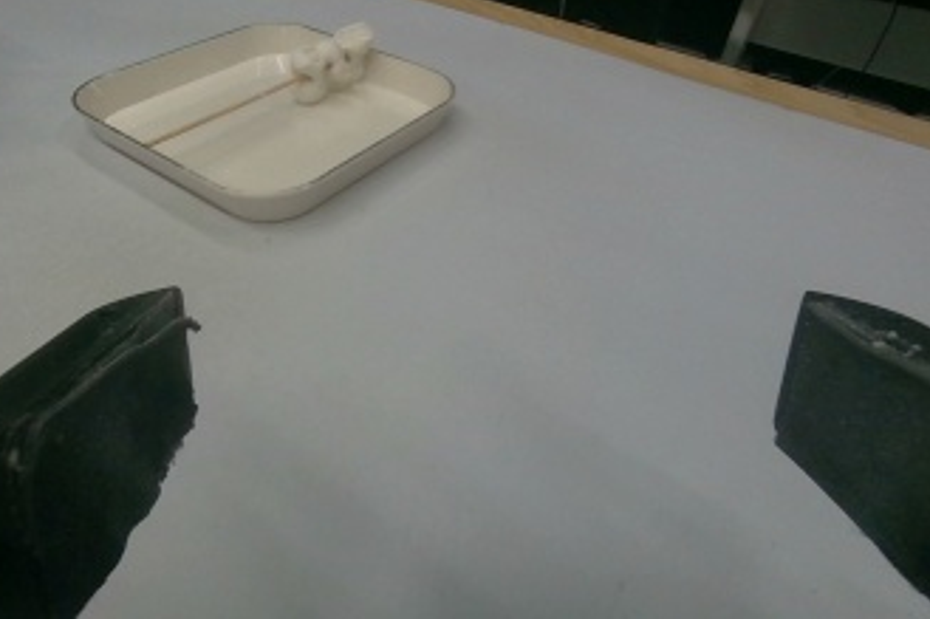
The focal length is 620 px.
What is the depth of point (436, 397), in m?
0.198
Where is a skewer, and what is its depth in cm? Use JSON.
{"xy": [326, 60], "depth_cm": 34.4}
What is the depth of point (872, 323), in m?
0.072
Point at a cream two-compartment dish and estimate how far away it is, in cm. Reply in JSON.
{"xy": [207, 111], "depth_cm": 32.4}
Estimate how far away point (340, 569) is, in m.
0.156
